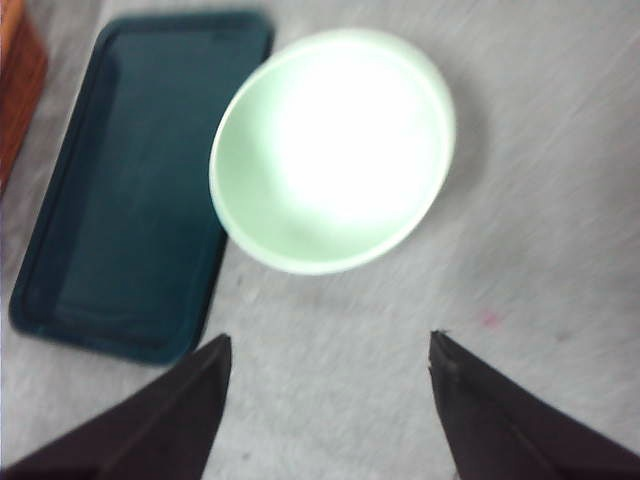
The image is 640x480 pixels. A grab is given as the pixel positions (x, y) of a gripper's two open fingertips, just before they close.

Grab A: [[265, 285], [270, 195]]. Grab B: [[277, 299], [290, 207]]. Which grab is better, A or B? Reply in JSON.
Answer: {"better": "B", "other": "slips"}

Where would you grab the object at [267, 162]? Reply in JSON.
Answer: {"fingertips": [[371, 133], [484, 99]]}

